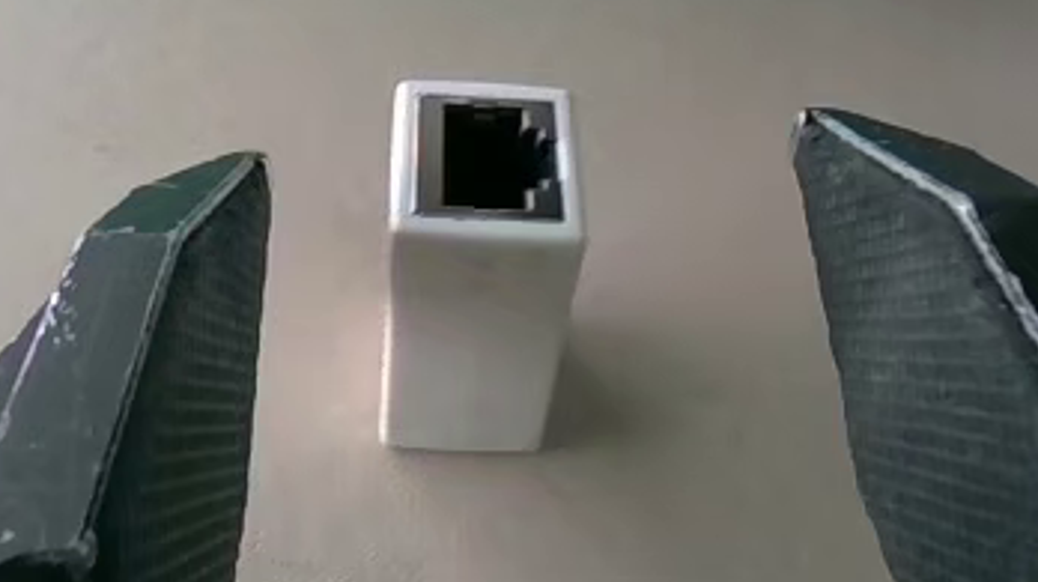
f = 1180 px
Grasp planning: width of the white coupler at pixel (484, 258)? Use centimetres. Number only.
1.7

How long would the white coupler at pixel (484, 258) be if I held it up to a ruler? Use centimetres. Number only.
4.0

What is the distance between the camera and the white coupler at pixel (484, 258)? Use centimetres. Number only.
10.8

